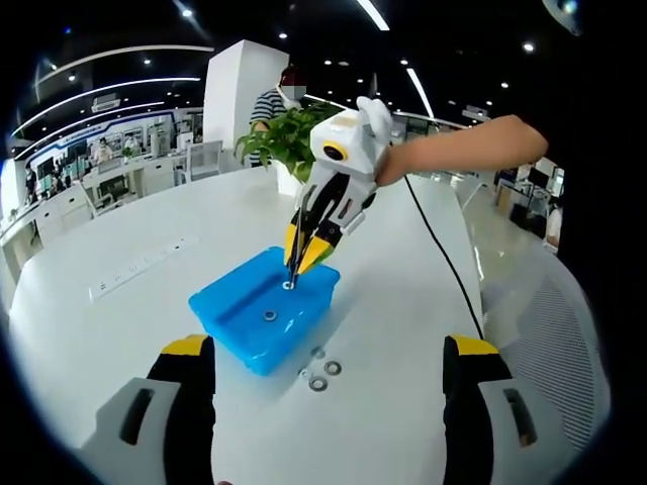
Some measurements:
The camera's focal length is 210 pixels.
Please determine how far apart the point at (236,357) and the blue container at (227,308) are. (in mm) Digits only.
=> 76
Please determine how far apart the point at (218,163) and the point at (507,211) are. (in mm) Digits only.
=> 5806
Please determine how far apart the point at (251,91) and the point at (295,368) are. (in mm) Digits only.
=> 3474
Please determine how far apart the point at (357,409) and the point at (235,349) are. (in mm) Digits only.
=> 137
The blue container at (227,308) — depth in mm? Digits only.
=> 261
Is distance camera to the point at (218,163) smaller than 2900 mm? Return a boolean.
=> true
